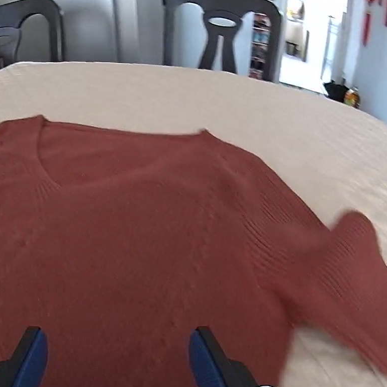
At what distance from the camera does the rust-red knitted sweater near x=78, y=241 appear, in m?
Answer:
Around 0.188 m.
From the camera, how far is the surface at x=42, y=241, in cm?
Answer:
It's about 18.5 cm away.
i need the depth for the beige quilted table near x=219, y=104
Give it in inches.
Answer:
The beige quilted table near x=219, y=104 sits about 16.5 in away.
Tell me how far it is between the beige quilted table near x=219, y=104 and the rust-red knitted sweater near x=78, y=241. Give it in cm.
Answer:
That's roughly 29.8 cm.
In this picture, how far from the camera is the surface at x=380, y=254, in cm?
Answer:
The camera is 19.1 cm from the surface at x=380, y=254.
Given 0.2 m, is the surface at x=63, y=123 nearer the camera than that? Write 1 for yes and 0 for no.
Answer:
0
